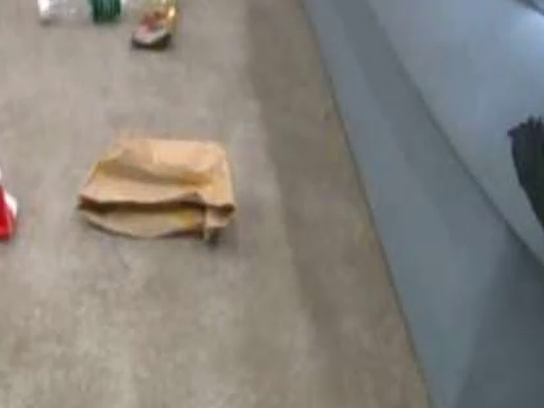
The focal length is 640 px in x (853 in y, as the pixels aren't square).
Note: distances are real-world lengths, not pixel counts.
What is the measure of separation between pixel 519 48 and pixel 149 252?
43.3 cm

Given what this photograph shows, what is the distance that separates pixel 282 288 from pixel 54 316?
254mm

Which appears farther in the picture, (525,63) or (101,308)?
(101,308)

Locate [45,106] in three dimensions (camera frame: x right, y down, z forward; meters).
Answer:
(-0.343, -0.110, 0.921)

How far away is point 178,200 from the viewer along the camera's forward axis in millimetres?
749

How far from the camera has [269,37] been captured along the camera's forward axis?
3.982 ft

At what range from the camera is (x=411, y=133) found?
28.00 inches

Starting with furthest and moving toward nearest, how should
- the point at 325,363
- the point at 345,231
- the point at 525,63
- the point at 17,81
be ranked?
the point at 17,81, the point at 345,231, the point at 325,363, the point at 525,63

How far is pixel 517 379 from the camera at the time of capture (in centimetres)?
59.2

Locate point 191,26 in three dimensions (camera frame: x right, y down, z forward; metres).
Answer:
(-0.158, -0.257, 1.201)

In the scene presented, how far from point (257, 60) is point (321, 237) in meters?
0.400

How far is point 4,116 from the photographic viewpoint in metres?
0.888

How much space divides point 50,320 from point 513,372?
0.440 m

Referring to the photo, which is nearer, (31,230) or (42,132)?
(31,230)

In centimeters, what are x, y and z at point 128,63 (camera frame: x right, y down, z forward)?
(-24.8, -18.2, 106.2)

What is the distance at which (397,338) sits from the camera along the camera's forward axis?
28.19 inches

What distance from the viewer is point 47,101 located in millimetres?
934

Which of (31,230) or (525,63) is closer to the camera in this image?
(525,63)

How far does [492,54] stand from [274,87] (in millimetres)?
589

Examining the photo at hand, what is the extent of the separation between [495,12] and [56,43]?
786 millimetres

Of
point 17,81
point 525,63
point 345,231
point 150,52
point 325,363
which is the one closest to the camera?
point 525,63

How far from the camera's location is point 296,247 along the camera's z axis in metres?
0.794

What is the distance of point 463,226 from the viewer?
1.945ft
